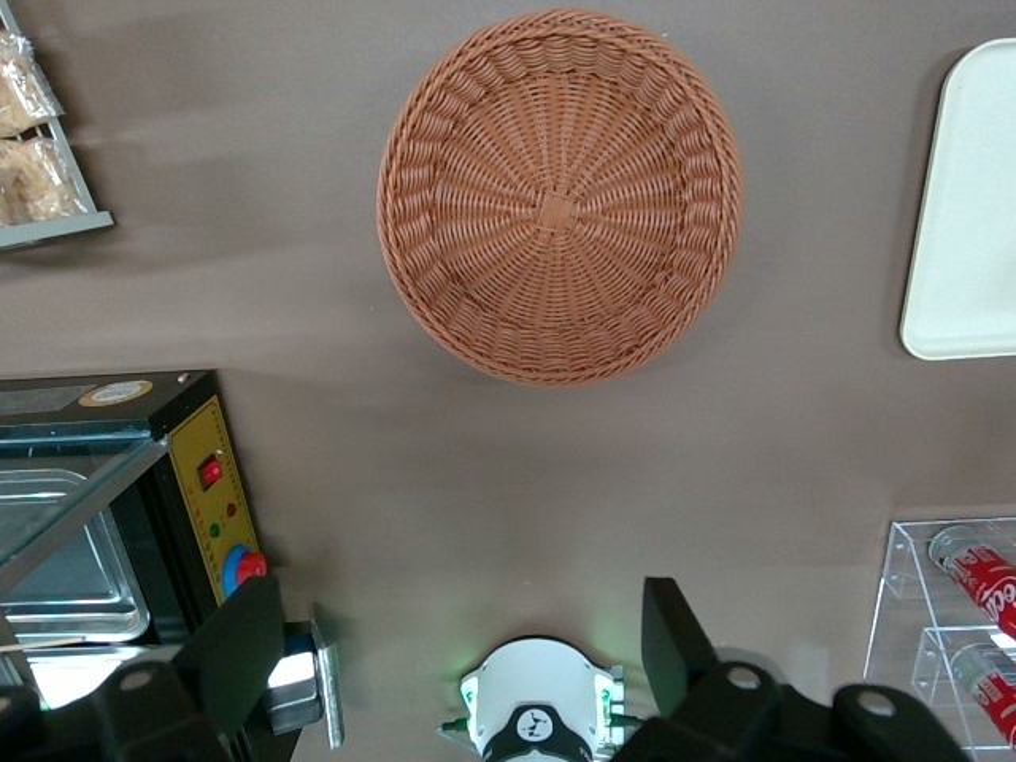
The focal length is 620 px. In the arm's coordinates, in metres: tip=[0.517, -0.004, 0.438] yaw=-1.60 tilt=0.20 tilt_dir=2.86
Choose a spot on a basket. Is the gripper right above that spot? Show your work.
Basket: at (561, 196)
Going straight down, the gripper lands at: (519, 279)
Gap right in the image ≈ 0.037 m
Gap up in the image ≈ 0.073 m
Image right, in the arm's axes = (cos(yaw), sin(yaw)) = (cos(-1.60), sin(-1.60)) = (-0.029, -1.000)
Image up, in the arm's axes = (-sin(yaw), cos(yaw)) = (1.000, -0.029)
Move = gap right · image right + gap up · image up = 0.037 · (-0.029, -1.000) + 0.073 · (1.000, -0.029) = (0.072, -0.039) m
Target = tip + move = (0.517, -0.004) + (0.072, -0.039) = (0.589, -0.043) m
Distance to move = √(0.072² + (-0.039)²) = 0.082 m
Lined up (within 0.02 m)? 0.082 ≥ 0.02, so no
